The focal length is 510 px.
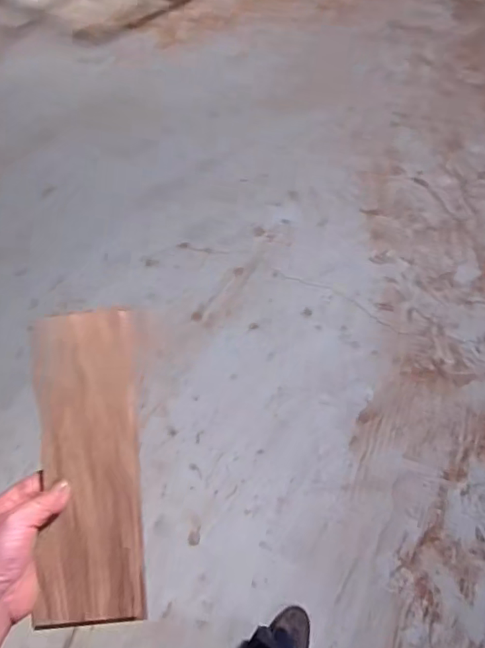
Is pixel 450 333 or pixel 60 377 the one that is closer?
pixel 60 377

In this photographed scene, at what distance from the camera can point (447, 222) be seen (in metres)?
1.783

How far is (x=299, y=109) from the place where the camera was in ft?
6.938

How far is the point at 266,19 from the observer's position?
243.5 centimetres

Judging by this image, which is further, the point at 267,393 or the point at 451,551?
the point at 267,393

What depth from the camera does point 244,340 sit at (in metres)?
1.608

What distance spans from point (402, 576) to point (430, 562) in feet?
0.259

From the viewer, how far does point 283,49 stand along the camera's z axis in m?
2.274

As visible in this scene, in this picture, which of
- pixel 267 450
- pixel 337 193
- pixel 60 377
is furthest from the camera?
pixel 337 193

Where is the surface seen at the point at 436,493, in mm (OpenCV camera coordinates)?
(512, 448, 1370)

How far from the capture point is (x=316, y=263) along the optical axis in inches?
68.92

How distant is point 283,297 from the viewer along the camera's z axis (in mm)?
1688

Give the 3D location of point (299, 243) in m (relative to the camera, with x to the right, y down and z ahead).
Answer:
(0.197, -0.281, 1.799)

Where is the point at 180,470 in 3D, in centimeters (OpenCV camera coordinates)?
(-17.1, 40.0, 139.2)

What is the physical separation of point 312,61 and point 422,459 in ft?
5.644

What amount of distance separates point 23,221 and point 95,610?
5.327ft

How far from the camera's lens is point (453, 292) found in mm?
1682

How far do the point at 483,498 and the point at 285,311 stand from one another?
0.764 m

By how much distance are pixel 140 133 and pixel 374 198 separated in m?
0.934

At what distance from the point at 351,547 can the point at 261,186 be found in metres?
1.264

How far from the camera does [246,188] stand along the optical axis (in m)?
1.912

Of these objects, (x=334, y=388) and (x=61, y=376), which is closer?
(x=61, y=376)

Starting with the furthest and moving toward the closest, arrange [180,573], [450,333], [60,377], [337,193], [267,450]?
[337,193], [450,333], [267,450], [180,573], [60,377]
